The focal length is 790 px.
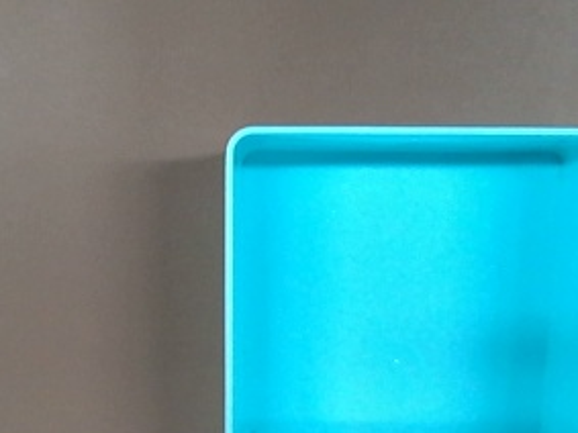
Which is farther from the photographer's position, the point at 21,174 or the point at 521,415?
the point at 521,415

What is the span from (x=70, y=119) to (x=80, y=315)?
0.436ft

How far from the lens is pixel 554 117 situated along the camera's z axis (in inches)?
21.73

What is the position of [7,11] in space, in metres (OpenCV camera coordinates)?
(-0.184, -0.133, 0.520)

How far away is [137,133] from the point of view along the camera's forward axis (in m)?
0.532

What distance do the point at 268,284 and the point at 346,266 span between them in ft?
0.179

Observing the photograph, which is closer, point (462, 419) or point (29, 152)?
point (29, 152)

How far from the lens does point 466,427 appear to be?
562mm

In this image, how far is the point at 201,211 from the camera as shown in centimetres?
53.8

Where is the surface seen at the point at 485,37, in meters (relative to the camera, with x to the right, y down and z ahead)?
(0.125, -0.113, 0.545)

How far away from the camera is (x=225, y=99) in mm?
535

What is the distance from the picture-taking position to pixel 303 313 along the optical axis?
0.548 meters

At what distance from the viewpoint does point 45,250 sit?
20.96 inches

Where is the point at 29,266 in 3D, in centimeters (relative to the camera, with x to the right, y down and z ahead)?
(-17.9, 3.4, 53.2)

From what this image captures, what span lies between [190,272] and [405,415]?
0.183 meters

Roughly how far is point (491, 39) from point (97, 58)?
0.257 m

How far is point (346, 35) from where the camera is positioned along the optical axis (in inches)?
21.18

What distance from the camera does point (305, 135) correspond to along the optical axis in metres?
0.451

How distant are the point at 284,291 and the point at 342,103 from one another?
5.13 inches

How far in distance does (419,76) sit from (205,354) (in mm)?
234
